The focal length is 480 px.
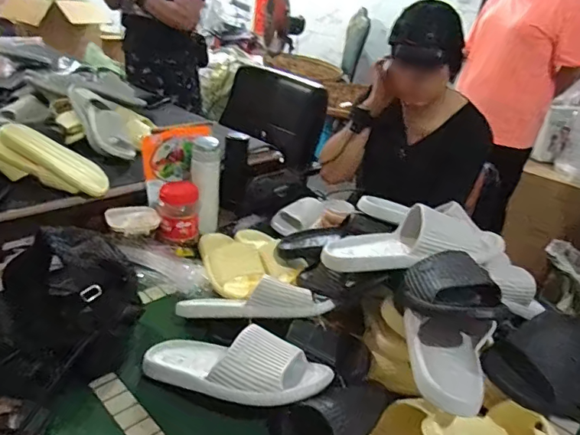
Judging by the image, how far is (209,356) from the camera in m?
0.737

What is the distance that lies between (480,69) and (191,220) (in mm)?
1252

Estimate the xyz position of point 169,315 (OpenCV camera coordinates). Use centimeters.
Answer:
(-21.4, 17.5, 84.9)

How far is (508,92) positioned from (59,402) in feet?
5.436

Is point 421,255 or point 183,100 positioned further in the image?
point 183,100

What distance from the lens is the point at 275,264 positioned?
0.959m

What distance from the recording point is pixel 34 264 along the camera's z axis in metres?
0.722

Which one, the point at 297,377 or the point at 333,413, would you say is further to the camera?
the point at 297,377

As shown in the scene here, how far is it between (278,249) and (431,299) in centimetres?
40.0

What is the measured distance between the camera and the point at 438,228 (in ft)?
2.385

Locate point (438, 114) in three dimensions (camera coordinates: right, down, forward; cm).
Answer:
(37.8, -26.1, 121.2)

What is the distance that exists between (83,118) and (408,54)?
807mm

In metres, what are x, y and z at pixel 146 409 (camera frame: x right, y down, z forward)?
(-0.201, 0.269, 0.669)

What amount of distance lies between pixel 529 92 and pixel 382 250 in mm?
1231

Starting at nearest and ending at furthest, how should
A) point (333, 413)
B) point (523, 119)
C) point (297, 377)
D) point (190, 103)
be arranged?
point (333, 413)
point (297, 377)
point (523, 119)
point (190, 103)

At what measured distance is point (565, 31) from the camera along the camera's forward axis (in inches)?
61.82

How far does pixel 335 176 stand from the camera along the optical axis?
1327 millimetres

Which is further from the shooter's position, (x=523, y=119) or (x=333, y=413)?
(x=523, y=119)

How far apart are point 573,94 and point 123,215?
1924 millimetres

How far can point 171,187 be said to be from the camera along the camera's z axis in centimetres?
105.3

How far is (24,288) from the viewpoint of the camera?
713mm

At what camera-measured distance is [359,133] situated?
126.6 centimetres

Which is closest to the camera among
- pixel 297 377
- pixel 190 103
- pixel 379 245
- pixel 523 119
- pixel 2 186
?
pixel 297 377
